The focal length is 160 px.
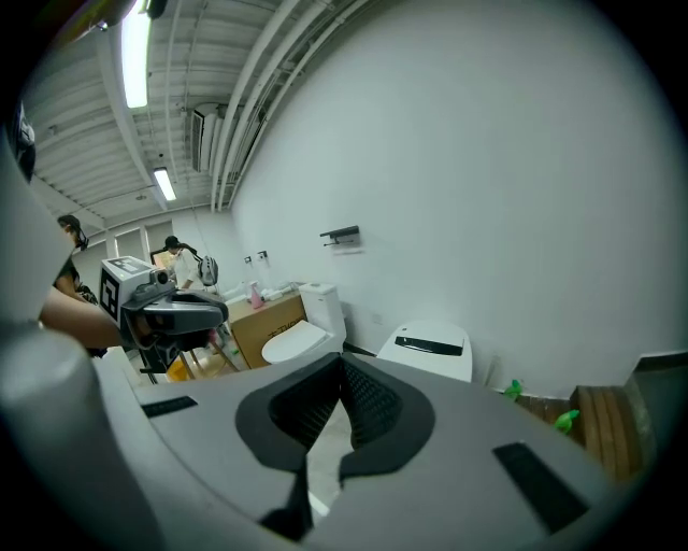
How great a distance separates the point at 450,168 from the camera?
56.4 cm

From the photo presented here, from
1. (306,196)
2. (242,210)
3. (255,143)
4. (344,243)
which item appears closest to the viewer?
(344,243)

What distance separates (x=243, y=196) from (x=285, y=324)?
2771 millimetres

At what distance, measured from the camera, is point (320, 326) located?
1245 mm

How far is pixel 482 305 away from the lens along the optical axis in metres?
0.625

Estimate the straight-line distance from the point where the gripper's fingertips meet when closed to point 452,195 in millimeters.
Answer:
809

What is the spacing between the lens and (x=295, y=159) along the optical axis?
1.300 metres

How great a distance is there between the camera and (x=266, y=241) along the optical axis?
230.5 cm

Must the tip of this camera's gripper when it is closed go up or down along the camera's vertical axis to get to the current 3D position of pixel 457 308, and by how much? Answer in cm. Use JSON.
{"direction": "down", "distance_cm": 12.6}

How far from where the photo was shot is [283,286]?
63.30 inches

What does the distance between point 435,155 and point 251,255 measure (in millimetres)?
3507

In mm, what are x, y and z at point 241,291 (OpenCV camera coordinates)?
(-2335, 413, 3388)

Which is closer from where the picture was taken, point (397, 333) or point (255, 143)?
point (397, 333)

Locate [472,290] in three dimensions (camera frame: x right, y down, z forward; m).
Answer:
(0.617, 0.080, 0.648)

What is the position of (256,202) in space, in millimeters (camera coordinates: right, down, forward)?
(-1338, -1096, 2239)

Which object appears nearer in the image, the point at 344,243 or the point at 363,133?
the point at 363,133

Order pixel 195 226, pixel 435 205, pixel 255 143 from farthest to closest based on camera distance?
pixel 195 226
pixel 255 143
pixel 435 205

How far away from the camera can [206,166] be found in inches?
74.71

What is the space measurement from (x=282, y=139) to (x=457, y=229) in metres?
1.818

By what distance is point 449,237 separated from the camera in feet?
2.187

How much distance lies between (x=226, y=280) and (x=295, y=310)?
3672 mm

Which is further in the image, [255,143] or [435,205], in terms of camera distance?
[255,143]

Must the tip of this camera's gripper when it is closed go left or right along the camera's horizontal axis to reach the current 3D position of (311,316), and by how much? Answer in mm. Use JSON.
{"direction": "left", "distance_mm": 254}

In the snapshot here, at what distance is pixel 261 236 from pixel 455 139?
2.593m

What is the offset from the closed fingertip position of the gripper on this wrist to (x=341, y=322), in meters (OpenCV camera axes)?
(-0.001, 0.316, 1.084)

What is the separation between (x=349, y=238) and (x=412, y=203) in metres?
0.490

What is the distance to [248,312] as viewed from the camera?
1.136 m
